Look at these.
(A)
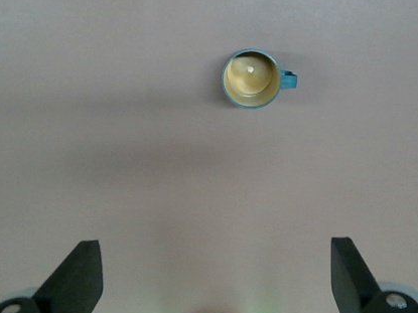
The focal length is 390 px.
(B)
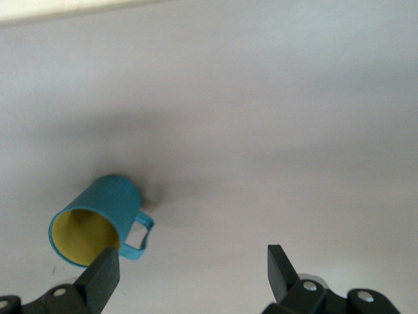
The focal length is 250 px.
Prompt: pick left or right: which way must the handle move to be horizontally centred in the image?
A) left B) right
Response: B

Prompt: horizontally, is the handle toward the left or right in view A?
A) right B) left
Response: A

